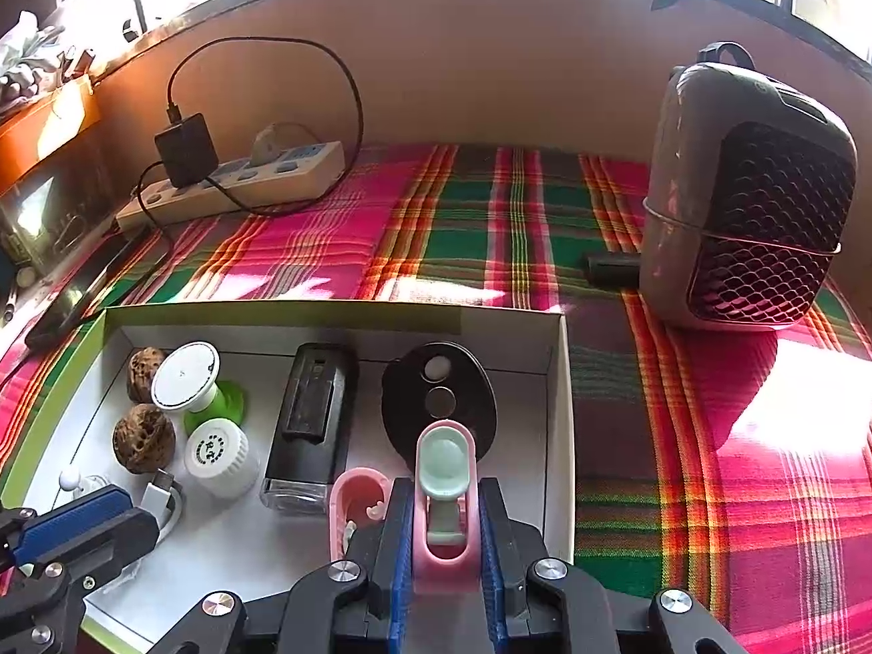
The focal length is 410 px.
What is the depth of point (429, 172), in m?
0.31
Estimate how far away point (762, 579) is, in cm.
10.6
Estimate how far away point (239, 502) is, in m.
0.14
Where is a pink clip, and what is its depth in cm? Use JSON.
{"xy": [445, 568], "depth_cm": 9.8}
